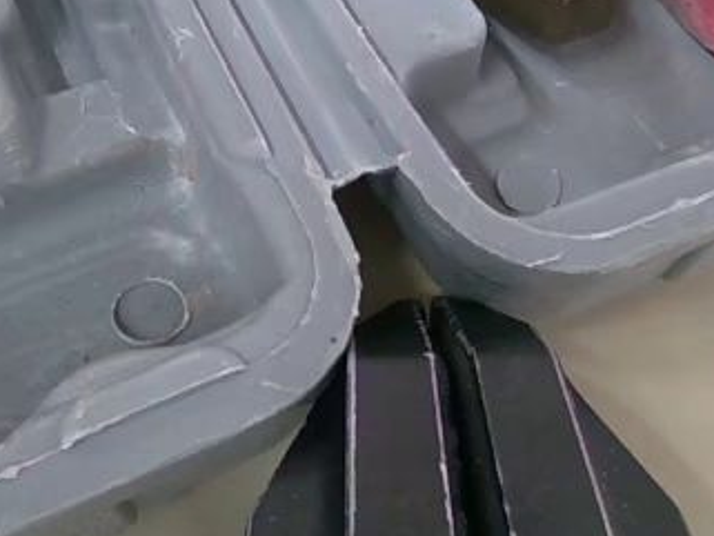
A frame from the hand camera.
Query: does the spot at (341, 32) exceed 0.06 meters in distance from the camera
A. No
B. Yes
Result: B
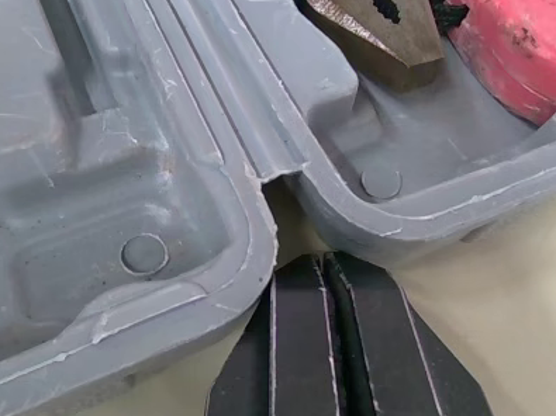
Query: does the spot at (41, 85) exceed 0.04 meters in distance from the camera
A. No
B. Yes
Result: B
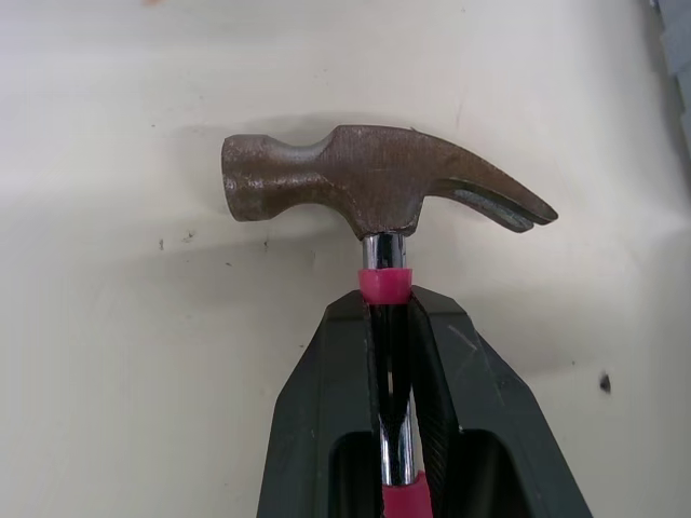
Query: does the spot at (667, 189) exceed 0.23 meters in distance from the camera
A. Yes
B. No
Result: B
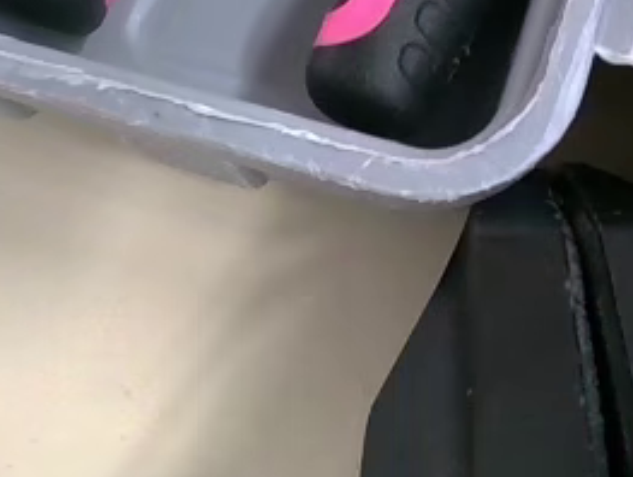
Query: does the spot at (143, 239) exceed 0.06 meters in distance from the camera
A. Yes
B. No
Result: A
